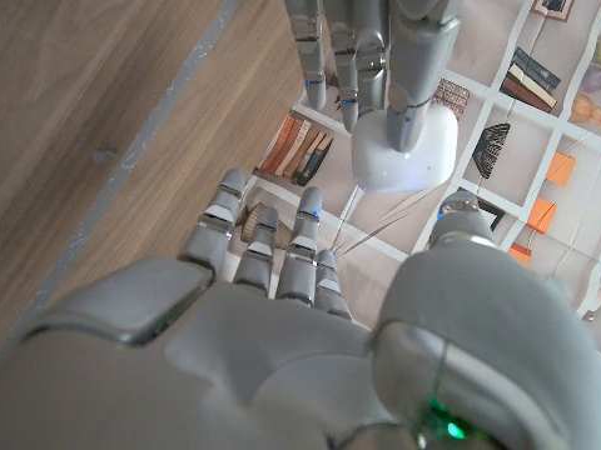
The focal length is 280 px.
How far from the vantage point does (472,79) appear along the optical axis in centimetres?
54.0

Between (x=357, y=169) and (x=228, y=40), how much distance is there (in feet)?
0.916

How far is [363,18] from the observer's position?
149 millimetres

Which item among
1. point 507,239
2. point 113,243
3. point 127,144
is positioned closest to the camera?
point 127,144

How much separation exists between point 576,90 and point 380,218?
44.1 centimetres

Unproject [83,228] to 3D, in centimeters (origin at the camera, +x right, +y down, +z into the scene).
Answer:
(-21.9, 0.4, 30.2)

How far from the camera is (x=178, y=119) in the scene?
33.8 centimetres

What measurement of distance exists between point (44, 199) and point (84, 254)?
0.271 ft

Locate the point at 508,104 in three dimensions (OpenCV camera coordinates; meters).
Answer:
(0.412, -0.219, 0.523)

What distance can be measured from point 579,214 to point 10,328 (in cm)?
83.2

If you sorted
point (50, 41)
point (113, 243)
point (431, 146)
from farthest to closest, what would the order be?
point (113, 243), point (50, 41), point (431, 146)

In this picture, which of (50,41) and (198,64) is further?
(198,64)

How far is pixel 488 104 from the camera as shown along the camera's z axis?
529 mm

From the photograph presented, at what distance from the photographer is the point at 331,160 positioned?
555mm

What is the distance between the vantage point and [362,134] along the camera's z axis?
0.505 feet

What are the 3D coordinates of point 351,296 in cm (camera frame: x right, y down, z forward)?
(9.7, 12.5, 51.1)

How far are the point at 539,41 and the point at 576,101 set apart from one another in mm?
132

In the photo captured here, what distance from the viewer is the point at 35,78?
0.211 m

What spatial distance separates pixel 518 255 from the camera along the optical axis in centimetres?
49.0

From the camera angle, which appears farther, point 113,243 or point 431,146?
point 113,243

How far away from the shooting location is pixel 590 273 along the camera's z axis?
0.465 meters

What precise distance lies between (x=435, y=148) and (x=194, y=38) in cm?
27.7
